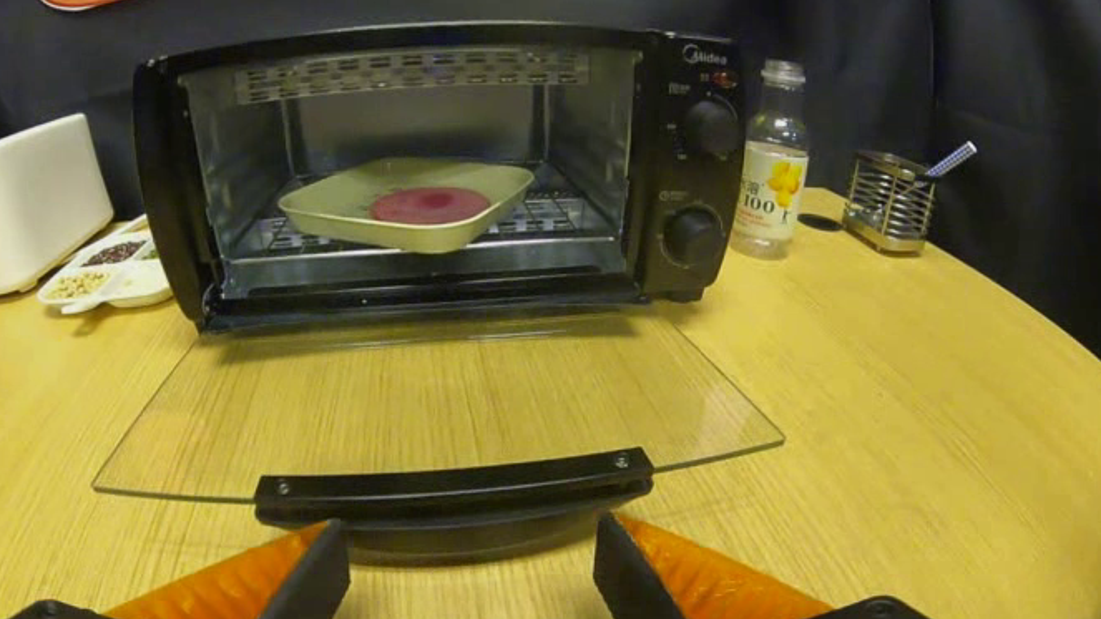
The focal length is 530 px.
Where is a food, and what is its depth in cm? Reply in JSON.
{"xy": [415, 206], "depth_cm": 33.0}
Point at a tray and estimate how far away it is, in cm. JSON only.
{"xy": [327, 206], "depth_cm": 32.8}
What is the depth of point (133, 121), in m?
0.216
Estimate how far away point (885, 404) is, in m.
0.231
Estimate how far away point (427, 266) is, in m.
0.306
